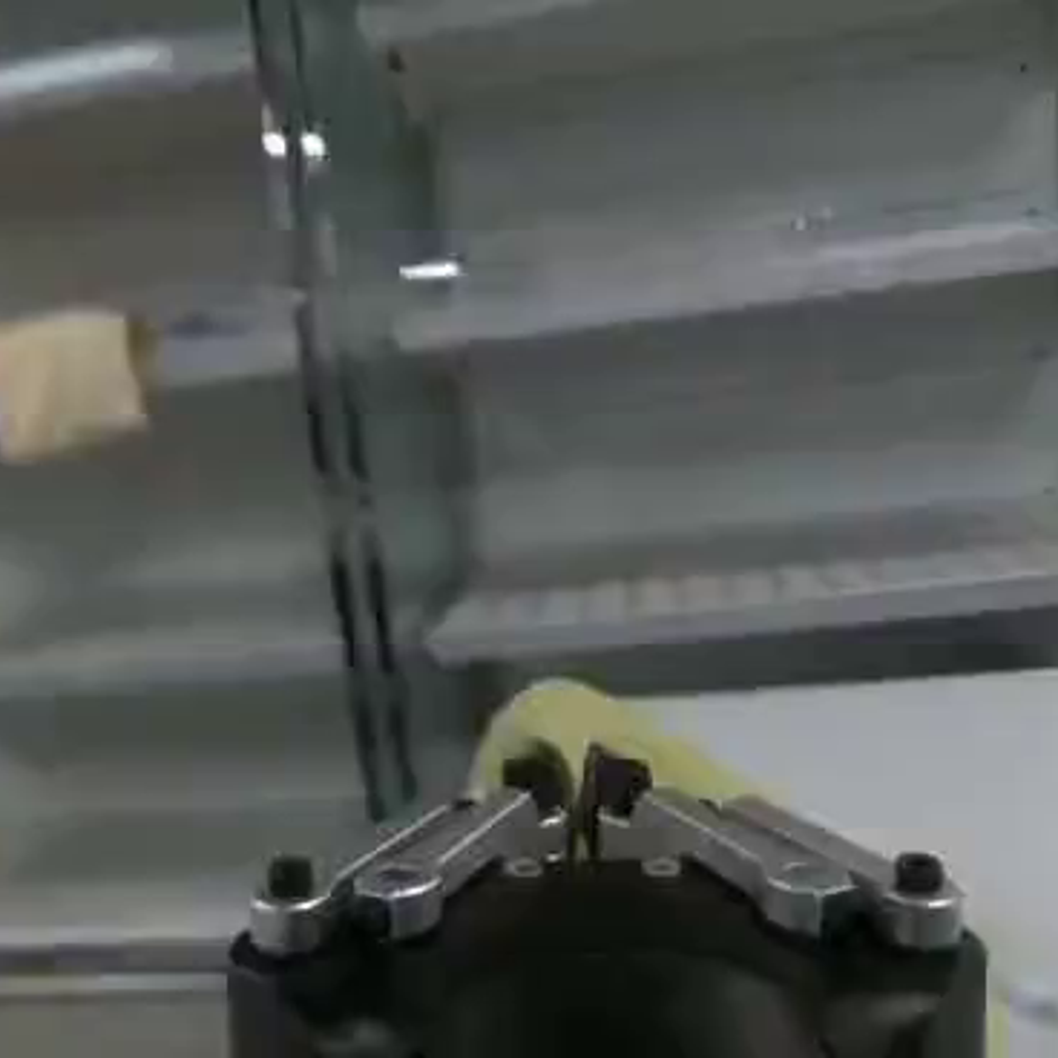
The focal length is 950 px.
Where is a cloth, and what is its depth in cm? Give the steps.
Pixel: (58, 360)
Edge pixels: (49, 313), (78, 445)
Size in the image = sqrt((78 - 49)^2 + (445 - 313)^2) = 135 px
Actual size: about 15.7 cm
Depth = focal length * actual size / size in the image = 950 * 15.7 / 135 = 110.5 cm
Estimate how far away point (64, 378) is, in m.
1.11
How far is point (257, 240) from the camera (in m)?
1.44
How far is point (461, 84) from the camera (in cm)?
126.1
